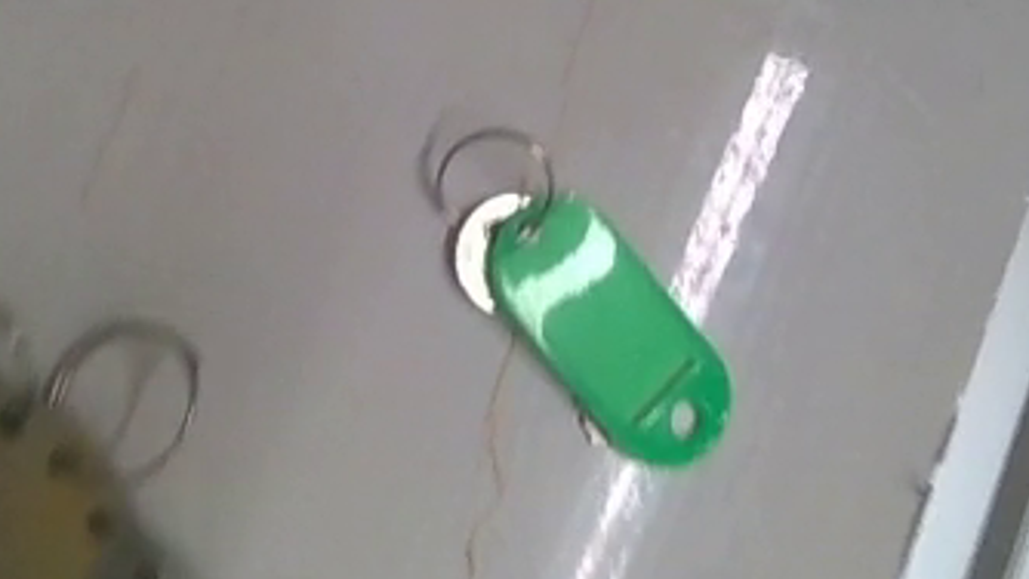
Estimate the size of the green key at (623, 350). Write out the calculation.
Physical size ≈ 4.8 cm
Edge pixels: (513, 216), (707, 451)
Size in the image = √((707 − 513)² + (451 − 216)²) = 305 px
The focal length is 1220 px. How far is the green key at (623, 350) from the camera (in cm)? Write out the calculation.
Depth = focal length × physical size ÷ size in the image = 1220 × 4.8 ÷ 305 = 19.2 cm
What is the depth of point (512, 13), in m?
0.191
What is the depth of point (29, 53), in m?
0.172
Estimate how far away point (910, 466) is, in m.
0.202
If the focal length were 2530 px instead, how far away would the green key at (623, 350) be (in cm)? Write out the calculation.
Depth = focal length × physical size ÷ size in the image = 2530 × 4.8 ÷ 305 = 39.8 cm
